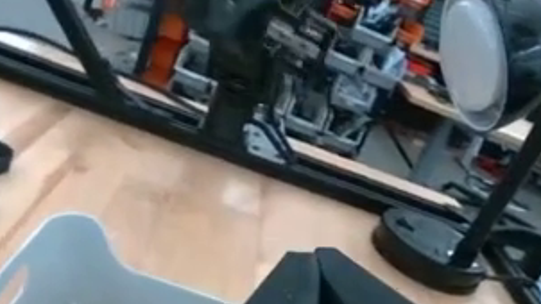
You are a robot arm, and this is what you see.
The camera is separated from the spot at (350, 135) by two hundred thirty-six centimetres.
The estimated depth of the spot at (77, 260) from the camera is thirty-two centimetres.
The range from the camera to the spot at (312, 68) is fifty-one centimetres.
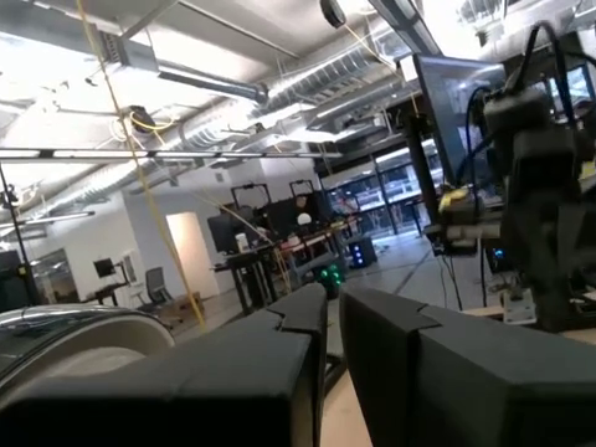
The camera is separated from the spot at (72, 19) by two hundred eighty-one centimetres.
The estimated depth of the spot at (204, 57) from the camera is four hundred thirteen centimetres.
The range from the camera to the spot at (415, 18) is three hundred seventy-seven centimetres.
